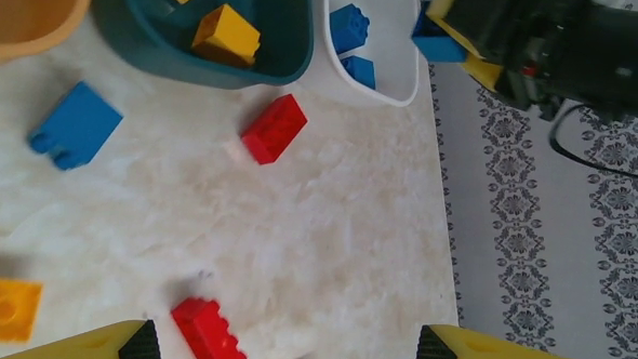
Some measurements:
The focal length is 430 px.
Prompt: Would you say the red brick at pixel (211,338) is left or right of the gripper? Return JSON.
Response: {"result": "left"}

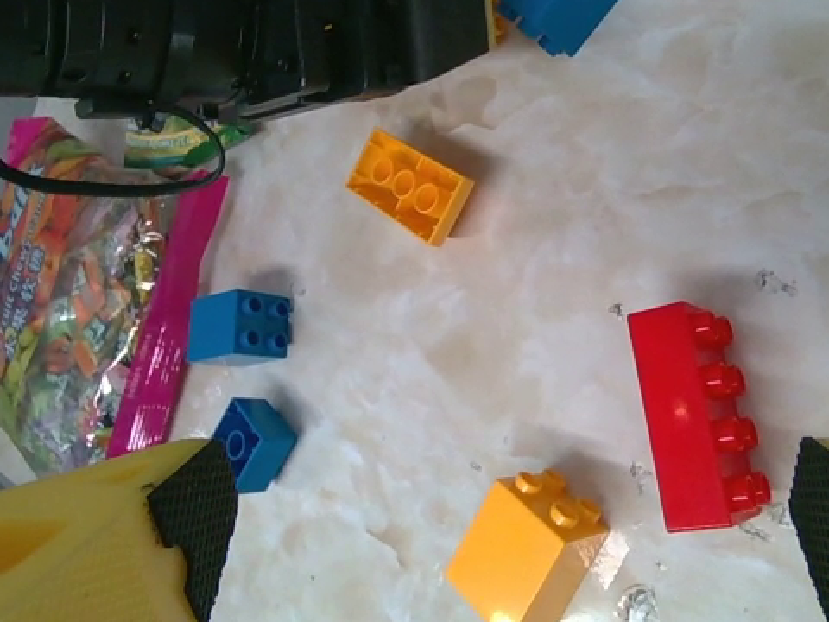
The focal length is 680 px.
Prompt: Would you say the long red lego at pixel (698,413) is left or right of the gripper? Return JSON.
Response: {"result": "right"}

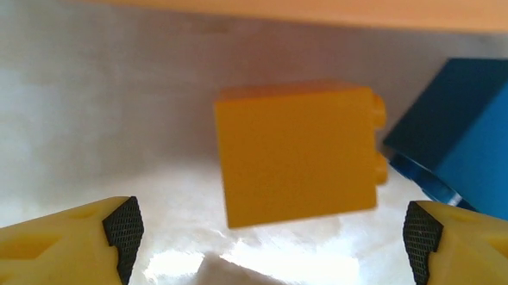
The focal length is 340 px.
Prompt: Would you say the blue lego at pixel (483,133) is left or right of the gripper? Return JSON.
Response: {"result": "right"}

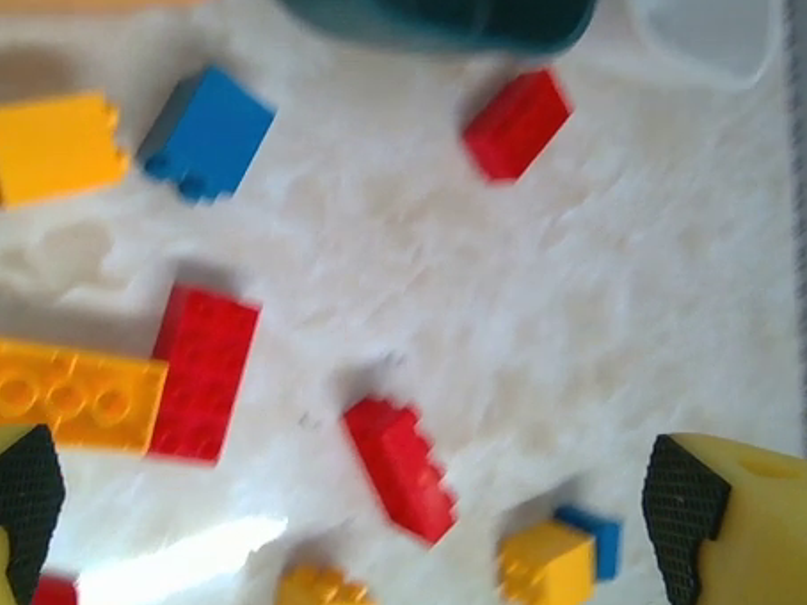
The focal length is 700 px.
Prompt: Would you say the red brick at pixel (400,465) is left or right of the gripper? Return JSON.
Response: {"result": "right"}

